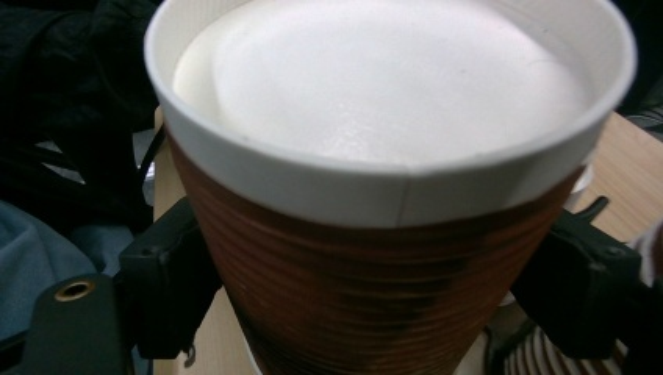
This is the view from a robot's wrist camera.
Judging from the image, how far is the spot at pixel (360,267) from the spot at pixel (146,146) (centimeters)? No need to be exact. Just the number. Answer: 47
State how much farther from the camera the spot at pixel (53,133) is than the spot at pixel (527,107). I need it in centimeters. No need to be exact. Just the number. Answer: 27
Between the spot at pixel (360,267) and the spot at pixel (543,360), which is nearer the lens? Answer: spot at pixel (360,267)
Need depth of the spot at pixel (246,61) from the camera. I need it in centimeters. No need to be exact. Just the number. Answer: 7
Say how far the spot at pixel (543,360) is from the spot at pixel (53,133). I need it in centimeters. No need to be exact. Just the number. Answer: 45
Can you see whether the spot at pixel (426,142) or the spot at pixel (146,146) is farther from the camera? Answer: spot at pixel (146,146)
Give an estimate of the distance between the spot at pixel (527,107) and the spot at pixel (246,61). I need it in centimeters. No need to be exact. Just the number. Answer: 5
